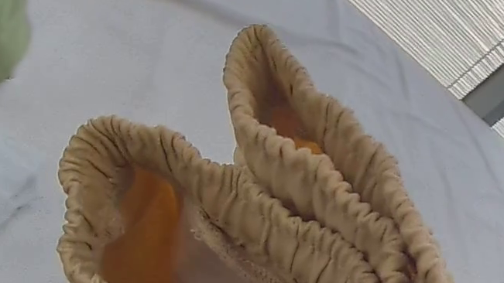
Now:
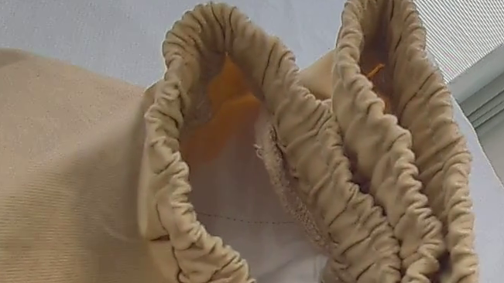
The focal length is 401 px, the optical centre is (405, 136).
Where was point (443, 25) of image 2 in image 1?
out of view
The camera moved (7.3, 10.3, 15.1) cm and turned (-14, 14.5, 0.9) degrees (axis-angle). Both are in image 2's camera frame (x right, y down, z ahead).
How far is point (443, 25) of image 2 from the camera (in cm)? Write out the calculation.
Same point in image 1: out of view, so can't triangulate
Depth by eye ≈ 158.6 cm
